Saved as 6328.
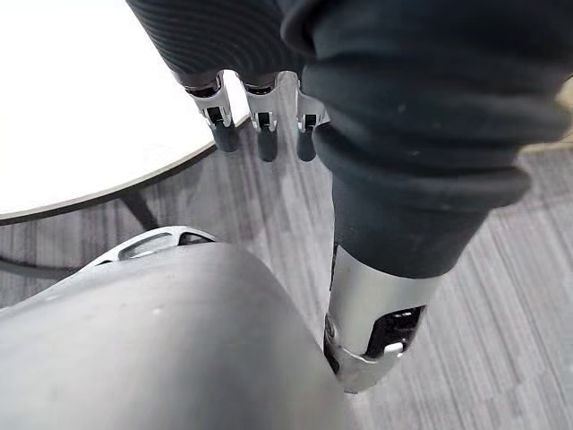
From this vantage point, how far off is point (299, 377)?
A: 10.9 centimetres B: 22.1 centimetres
A
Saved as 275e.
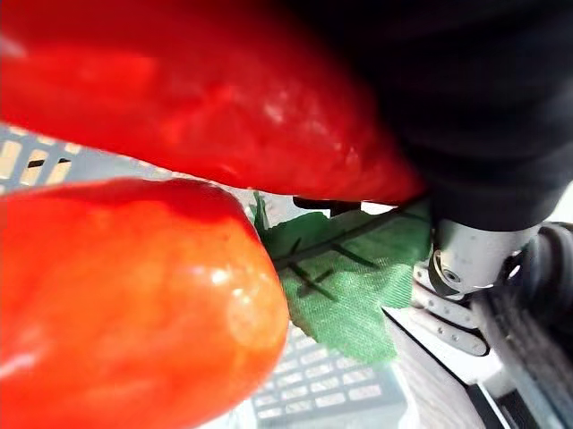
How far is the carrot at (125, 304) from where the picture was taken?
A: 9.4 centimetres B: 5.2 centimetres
B
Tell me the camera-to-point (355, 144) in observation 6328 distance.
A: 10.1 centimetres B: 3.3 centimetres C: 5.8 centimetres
C
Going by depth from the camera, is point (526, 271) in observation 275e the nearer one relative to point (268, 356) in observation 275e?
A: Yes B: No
B
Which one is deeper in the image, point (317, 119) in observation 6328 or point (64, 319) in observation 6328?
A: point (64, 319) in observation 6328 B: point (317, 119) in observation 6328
B
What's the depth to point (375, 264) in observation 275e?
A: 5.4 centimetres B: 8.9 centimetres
B
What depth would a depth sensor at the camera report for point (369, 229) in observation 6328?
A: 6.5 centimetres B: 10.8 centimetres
A
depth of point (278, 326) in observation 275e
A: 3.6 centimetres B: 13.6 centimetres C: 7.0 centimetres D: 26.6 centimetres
C
